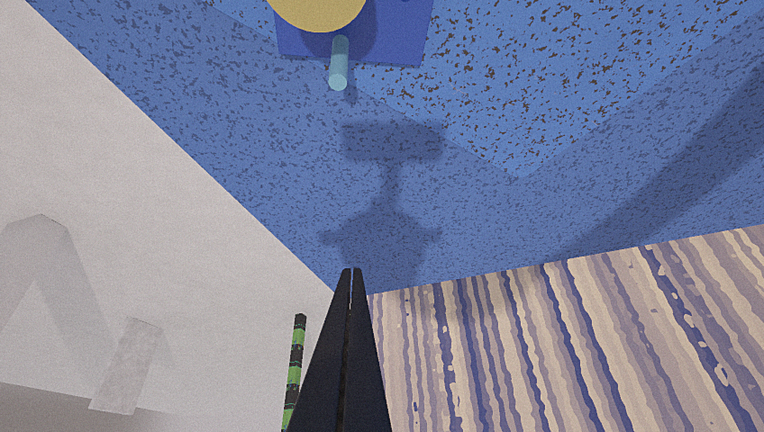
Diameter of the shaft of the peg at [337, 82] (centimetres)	0.9 cm
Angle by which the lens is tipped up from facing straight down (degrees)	53°
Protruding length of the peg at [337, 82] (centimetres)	4.0 cm
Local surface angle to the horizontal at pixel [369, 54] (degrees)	0°
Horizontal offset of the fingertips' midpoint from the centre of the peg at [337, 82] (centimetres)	1.1 cm
